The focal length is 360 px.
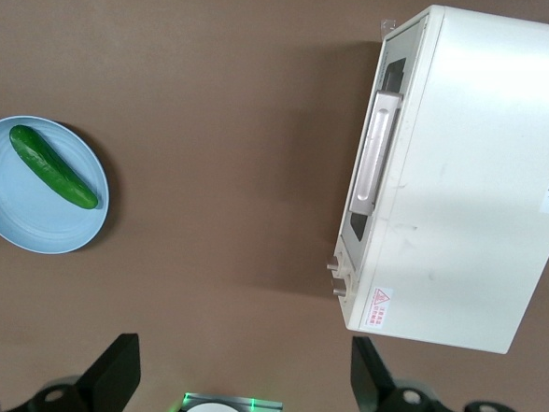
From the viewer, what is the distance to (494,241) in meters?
0.391

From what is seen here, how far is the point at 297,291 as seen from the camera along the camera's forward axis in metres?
0.647

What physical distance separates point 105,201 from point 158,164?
106 mm

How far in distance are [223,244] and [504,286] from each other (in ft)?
1.357

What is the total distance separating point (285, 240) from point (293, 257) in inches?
1.37

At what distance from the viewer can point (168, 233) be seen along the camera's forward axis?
0.618 meters

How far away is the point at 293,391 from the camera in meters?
0.712

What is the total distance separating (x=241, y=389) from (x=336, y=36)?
0.660 meters

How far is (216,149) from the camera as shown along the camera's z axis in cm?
57.8

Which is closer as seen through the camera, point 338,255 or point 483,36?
point 483,36

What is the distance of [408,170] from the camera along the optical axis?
14.67 inches

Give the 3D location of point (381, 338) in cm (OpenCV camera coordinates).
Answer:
(20.2, 25.1, 67.2)

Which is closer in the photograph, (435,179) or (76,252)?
(435,179)

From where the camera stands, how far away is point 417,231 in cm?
39.1

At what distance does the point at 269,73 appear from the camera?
1.786 feet

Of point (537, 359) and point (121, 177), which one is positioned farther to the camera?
point (537, 359)

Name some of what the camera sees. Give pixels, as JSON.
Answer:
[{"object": "cream-framed dark-glass oven door", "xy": [373, 166]}]

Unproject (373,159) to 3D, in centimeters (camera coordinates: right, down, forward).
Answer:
(10.7, -5.0, 38.7)
